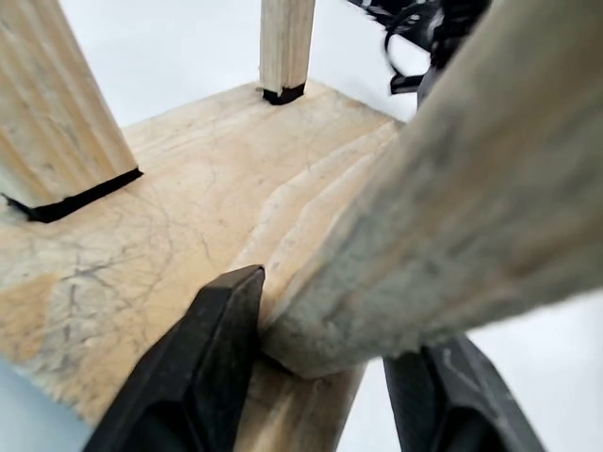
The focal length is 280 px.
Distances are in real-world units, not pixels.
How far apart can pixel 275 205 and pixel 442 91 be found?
0.097 meters

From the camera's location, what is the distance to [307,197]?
14.1 centimetres

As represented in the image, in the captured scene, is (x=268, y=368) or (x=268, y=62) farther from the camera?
(x=268, y=62)

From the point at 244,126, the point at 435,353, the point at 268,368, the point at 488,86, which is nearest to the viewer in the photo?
the point at 488,86

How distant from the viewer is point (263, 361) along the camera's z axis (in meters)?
0.087

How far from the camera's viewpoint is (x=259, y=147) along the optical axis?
157mm

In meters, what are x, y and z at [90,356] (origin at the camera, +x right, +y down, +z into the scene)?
(-0.060, 0.030, 0.078)

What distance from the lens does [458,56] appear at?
0.133 ft

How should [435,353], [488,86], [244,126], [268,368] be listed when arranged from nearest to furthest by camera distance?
[488,86]
[435,353]
[268,368]
[244,126]

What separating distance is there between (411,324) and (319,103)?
0.193 metres

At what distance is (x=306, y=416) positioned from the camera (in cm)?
8.3

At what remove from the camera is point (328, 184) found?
152 mm

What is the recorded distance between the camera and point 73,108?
10.0cm

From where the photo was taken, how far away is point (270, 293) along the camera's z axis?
10.3cm

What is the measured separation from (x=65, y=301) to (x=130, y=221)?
3.5 cm

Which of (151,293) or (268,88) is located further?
(268,88)

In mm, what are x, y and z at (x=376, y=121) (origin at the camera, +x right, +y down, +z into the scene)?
(51, -95, 217)

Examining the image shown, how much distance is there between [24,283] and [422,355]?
11.7 cm

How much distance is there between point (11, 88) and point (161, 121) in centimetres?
7.5

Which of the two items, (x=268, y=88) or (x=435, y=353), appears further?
(x=268, y=88)

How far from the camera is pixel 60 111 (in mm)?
97

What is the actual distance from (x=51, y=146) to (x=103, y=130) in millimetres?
17

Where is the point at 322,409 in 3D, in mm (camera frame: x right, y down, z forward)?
(4, 49, 85)
